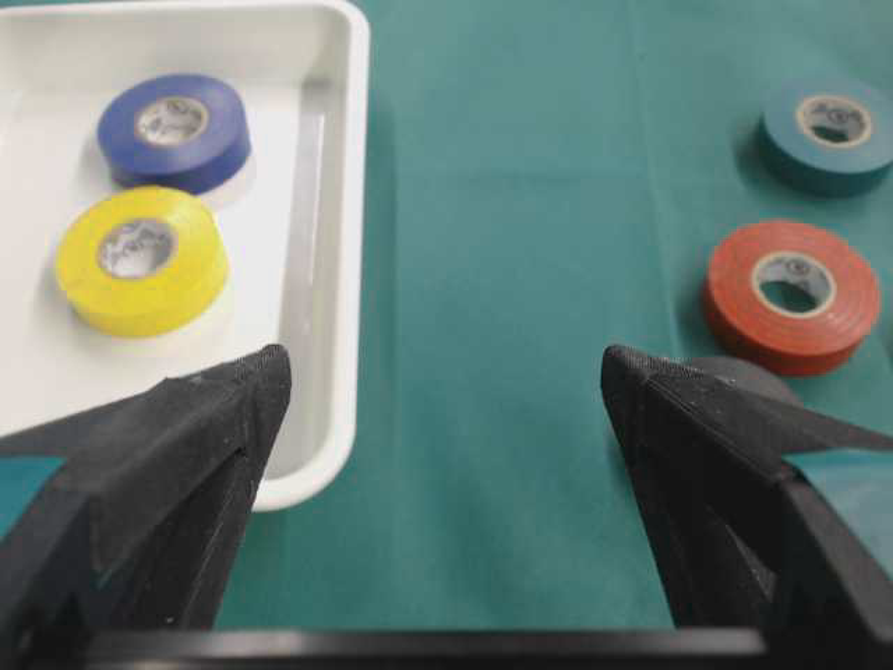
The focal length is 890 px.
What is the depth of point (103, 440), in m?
0.107
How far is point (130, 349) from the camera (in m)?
0.402
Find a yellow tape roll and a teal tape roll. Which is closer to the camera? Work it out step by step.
Yellow tape roll: pixel (141, 261), depth ≈ 42.2 cm
Teal tape roll: pixel (826, 129), depth ≈ 46.7 cm
Depths: 42.2 < 46.7
Answer: yellow tape roll
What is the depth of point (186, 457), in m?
0.114
